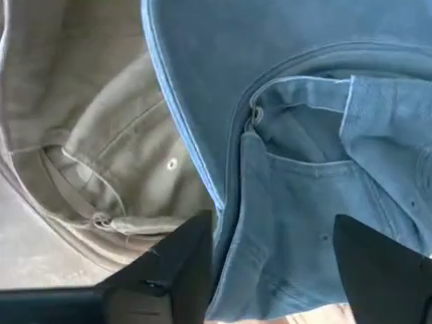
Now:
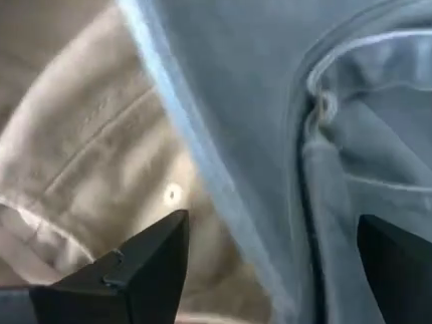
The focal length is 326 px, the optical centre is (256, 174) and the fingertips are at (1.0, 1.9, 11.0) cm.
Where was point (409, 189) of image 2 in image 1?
[306, 164]
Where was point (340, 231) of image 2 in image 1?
[256, 179]
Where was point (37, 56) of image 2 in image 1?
[98, 79]
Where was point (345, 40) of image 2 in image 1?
[276, 78]
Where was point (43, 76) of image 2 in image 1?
[103, 91]
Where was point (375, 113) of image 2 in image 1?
[294, 121]
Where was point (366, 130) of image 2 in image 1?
[288, 130]
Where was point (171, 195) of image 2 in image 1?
[171, 164]
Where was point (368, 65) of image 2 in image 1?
[284, 93]
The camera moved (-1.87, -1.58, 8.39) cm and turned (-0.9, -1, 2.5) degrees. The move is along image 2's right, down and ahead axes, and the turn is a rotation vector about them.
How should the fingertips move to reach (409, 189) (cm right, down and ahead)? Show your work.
Match in image 1: (306, 164)
Lens distortion: small
With the camera's turn undone = (306, 164) rotated by (0.9, 1, -2.5) degrees = (311, 157)
Disparity in x = 311 − 409 = -98 px
Pixels from centre = 311 − 256 = 55 px
Depth = (focal length × move right − pixels from centre × move ahead) / disparity = (326 × (-1.87) − 55 × 8.39) / (-98) = (-609.62 − 461.45) / (-98) = -1071.07 / (-98) = 10.9 cm
Right of the camera = (x − centre x) × depth / focal length = (409 − 256) × 10.9 / 326 = 5.1 cm
Down from the camera = (y − centre y) × depth / focal length = (189 − 174) × 10.9 / 326 = 0.5 cm
From the fingertips = (right, down, depth) − fingertips = (5.1, 0.5, 10.9) − (1.0, 1.9, 11.0) = (4.1, -1.4, -0.1) cm
If I closed now, would that point be between the fingertips? maybe
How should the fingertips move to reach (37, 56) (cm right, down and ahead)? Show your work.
Match in image 1: (98, 79)
Lens distortion: small
With the camera's turn undone = (98, 79) rotated by (0.9, 1, -2.5) degrees = (100, 81)
Disparity in x = 100 − 37 = 63 px
Pixels from centre = 100 − 256 = -156 px
Depth = (focal length × move right − pixels from centre × move ahead) / disparity = (326 × (-1.87) − (-156) × 8.39) / 63 = (-609.62 − (-1308.84)) / 63 = 699.22 / 63 = 11.1 cm
Right of the camera ≈ -7.6 cm
Down from the camera ≈ -4.1 cm
From the fingertips = (right, down, depth) − fingertips = (-7.6, -4.1, 11.1) − (1.0, 1.9, 11.0) = (-8.6, -6.0, 0.1) cm
If I closed now, would that point be between the fingertips? no
